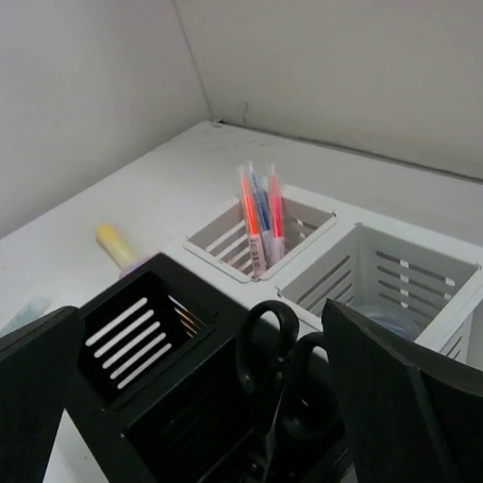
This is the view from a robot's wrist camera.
### How far apart are the jaw tips and the scissors? Answer in millimeters. A rough figure will do. Return JSON.
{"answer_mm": 60}

